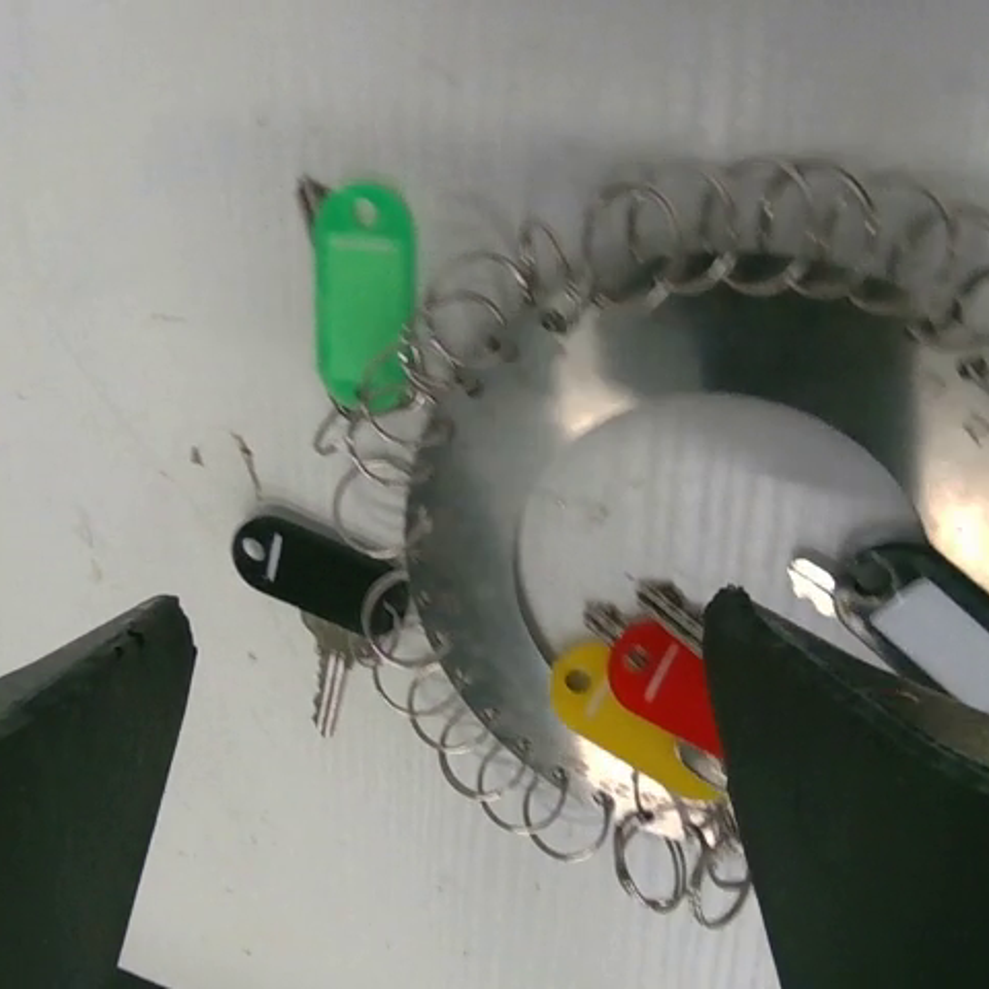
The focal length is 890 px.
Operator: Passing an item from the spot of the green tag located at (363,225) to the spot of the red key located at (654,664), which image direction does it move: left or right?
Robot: Right.
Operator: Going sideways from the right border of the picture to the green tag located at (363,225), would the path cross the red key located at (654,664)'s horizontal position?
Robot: Yes.
